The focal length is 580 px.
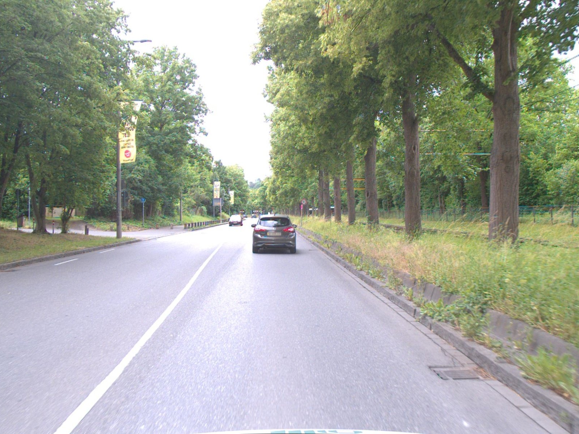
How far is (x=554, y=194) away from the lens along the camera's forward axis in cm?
3998

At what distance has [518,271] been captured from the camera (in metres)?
7.98

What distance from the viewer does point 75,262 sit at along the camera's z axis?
63.5 ft

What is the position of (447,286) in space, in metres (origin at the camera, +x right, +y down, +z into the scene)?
(2.41, 1.01, 8.97)

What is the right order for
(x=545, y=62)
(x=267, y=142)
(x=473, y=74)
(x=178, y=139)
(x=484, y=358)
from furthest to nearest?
(x=178, y=139), (x=267, y=142), (x=473, y=74), (x=545, y=62), (x=484, y=358)

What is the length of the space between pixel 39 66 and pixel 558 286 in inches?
690

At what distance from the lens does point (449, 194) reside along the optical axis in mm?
59916

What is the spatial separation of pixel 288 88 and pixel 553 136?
27.1 m

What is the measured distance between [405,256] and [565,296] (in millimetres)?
6861

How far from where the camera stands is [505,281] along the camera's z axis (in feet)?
24.1

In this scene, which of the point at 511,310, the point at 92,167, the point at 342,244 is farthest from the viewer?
the point at 92,167

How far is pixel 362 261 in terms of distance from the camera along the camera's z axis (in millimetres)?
15522

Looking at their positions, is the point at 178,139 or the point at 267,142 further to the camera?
the point at 178,139

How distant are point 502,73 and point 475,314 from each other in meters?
7.33

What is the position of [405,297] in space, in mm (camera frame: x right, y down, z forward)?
(2027, 1332, 10224)

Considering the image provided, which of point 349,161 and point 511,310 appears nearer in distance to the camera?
point 511,310

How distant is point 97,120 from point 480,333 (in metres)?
18.3

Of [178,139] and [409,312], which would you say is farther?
[178,139]

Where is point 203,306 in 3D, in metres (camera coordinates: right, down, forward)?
(-1.46, 1.45, 9.91)

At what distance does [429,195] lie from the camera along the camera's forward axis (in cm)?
7000

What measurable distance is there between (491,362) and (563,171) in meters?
36.9

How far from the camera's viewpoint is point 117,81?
29648 millimetres

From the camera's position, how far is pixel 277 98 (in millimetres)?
23875
